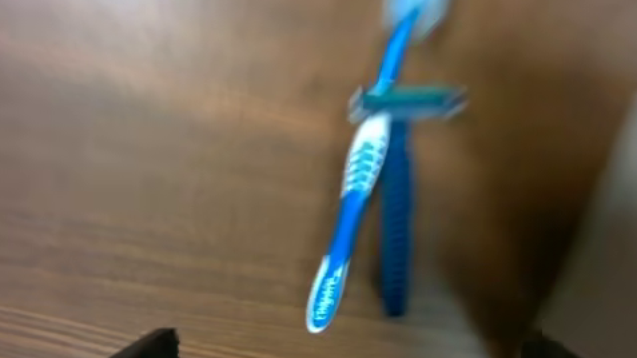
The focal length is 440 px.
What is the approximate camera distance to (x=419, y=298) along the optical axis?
22.3 centimetres

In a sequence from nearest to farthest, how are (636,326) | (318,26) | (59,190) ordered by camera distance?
(318,26) < (59,190) < (636,326)

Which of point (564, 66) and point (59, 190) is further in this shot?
point (59, 190)

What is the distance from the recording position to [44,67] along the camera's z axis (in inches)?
7.49

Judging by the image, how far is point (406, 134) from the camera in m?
0.195

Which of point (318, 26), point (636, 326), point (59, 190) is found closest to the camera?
point (318, 26)

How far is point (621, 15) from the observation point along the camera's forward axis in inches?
7.06

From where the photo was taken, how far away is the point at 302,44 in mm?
186

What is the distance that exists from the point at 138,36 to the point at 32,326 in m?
0.158

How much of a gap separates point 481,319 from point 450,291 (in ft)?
0.086

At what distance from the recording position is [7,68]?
0.625 ft

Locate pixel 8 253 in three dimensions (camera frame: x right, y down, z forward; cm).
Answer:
(-14.8, 3.6, 21.6)

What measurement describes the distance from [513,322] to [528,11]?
6.24 inches

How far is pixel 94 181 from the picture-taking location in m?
0.205

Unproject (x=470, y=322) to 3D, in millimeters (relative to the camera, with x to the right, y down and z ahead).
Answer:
(83, 78, 227)

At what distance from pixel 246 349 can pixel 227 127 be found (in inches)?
4.72

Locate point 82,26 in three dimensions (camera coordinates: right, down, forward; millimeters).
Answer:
(-95, -62, 185)

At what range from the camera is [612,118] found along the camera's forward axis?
19.2cm

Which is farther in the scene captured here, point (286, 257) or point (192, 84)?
point (286, 257)

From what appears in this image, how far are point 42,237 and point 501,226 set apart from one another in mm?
222

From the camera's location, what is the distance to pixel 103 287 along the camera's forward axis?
0.222m

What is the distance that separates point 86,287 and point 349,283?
0.131 m

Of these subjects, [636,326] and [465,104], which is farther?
[636,326]
